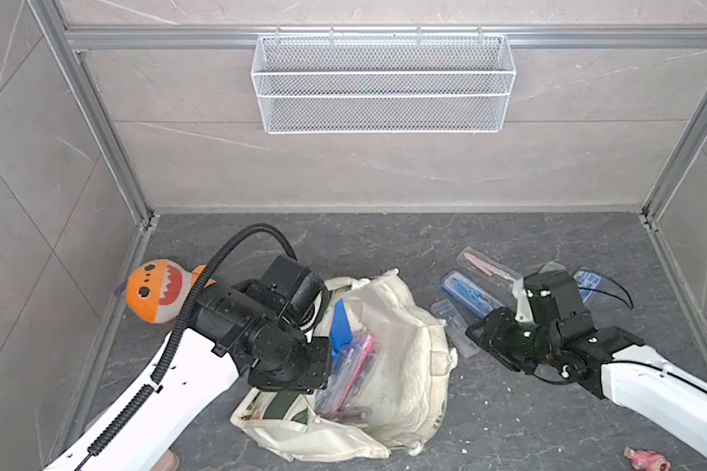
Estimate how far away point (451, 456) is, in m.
0.880
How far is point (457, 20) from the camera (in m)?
0.929
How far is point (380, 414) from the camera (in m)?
0.885
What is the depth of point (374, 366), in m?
0.944
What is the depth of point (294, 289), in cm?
58.0
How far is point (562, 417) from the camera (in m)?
0.921
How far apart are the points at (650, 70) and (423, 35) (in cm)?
44.6
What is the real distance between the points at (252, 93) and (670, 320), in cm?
89.9
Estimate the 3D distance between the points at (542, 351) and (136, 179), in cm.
94.0
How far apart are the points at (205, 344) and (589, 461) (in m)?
0.684
